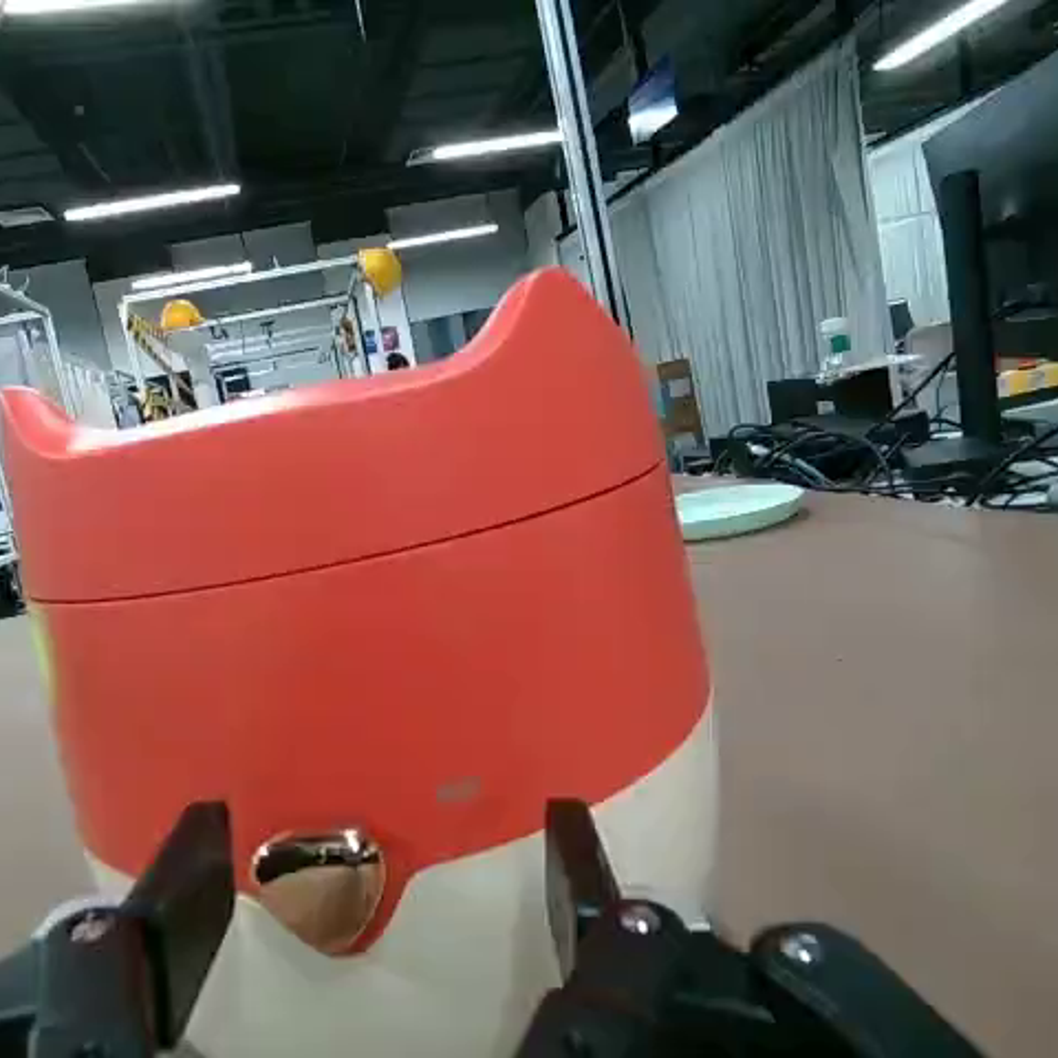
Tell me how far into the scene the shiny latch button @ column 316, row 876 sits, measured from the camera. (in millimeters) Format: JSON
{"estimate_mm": 161}

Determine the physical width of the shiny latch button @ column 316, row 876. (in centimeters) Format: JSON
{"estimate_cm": 2.5}

